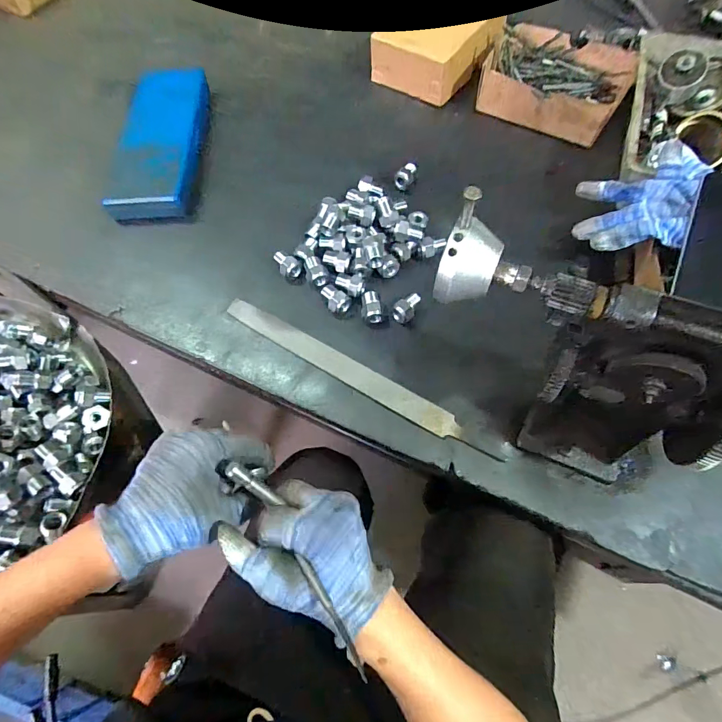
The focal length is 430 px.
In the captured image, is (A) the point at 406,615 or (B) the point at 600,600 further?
(B) the point at 600,600

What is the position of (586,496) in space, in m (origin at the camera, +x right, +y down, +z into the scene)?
(0.191, 0.114, 0.361)

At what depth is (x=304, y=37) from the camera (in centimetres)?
65.3

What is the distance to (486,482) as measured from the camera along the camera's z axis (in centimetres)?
36.5

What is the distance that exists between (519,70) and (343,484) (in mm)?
573

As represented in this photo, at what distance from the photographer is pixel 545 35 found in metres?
0.554

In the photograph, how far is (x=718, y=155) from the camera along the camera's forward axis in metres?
0.463

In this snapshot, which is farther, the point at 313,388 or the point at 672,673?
the point at 672,673

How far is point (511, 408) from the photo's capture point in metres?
0.383

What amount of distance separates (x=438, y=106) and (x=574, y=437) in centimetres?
46.7

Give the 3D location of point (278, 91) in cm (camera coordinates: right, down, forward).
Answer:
(-11.7, -38.2, 60.6)

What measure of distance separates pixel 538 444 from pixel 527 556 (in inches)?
4.02

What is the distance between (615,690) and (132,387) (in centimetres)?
96.4

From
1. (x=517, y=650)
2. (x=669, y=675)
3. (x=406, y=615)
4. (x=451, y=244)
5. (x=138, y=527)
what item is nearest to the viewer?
(x=451, y=244)

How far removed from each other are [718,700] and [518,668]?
0.697 meters

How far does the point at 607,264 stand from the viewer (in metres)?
0.455

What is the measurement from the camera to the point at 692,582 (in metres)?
0.334

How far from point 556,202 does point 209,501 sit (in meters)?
0.530

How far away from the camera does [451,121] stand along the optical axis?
0.582m

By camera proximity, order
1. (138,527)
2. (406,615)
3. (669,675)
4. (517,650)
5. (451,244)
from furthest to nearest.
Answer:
(669,675) → (517,650) → (406,615) → (138,527) → (451,244)

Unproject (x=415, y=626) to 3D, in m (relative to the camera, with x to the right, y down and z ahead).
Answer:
(0.041, 0.201, 0.324)

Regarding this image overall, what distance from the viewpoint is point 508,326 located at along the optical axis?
0.435m

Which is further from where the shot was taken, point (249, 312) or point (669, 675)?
point (669, 675)
